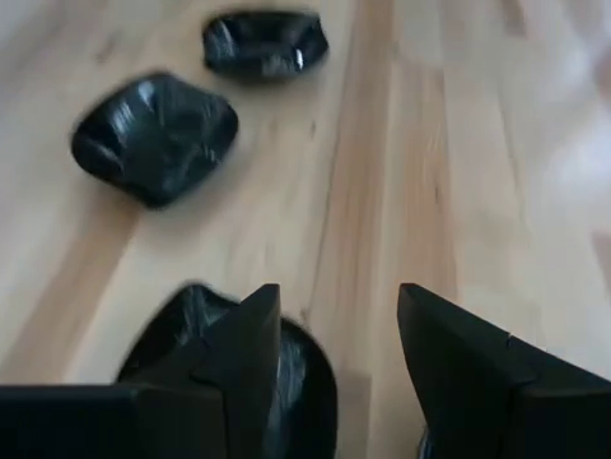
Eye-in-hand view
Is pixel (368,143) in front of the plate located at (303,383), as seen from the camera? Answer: no
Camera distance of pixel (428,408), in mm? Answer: 86 mm
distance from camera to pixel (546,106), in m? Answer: 0.321 m
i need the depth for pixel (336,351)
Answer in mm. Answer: 189 mm
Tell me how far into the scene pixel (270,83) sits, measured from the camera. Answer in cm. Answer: 29.8 cm
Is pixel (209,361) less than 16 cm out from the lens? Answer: yes
